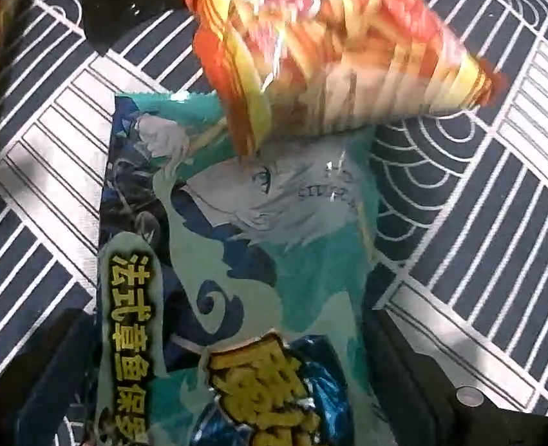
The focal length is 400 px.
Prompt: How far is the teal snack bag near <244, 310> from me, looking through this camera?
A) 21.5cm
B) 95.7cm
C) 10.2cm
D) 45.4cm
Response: C

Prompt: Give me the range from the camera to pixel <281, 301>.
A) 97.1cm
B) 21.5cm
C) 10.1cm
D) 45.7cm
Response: C

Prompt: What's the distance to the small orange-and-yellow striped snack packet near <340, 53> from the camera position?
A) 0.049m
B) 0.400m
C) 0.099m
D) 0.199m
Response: C

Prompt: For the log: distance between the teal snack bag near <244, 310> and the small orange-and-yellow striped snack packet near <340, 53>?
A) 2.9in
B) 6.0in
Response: A

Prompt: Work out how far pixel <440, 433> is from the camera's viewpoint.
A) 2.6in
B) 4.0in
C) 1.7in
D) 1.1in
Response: A

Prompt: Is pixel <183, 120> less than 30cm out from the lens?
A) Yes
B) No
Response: A

